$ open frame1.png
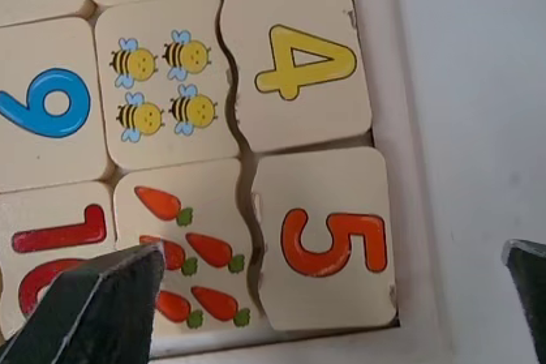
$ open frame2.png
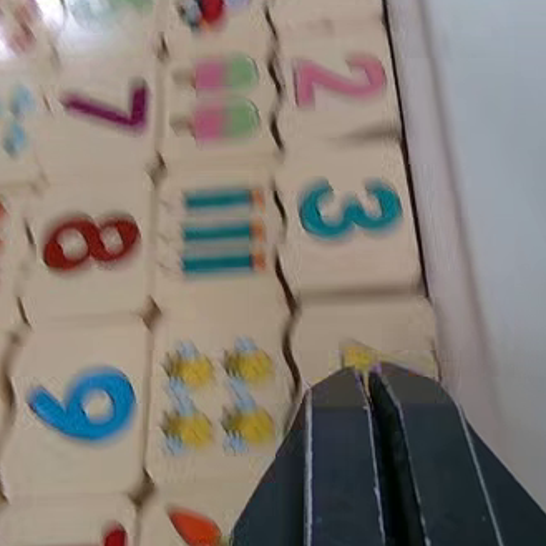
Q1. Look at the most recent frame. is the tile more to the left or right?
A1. Left.

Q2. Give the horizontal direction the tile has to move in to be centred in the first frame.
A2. Right.

